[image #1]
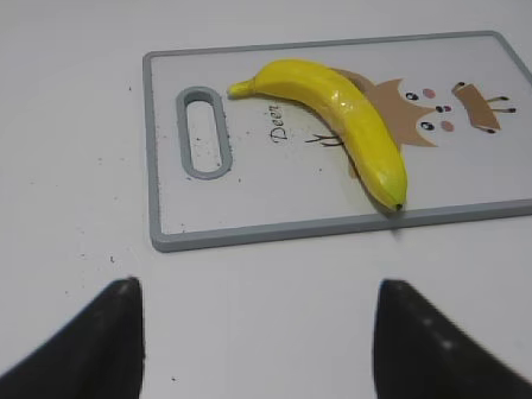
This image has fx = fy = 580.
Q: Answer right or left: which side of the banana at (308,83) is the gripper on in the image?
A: left
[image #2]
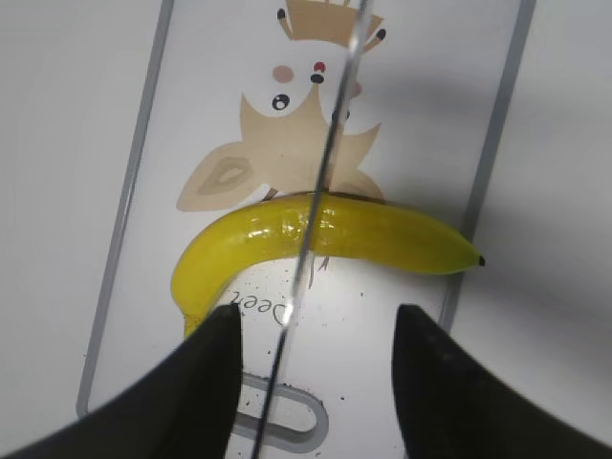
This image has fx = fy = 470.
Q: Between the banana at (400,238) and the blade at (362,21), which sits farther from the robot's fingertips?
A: the blade
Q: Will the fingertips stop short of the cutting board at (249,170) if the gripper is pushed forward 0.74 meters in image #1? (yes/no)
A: no
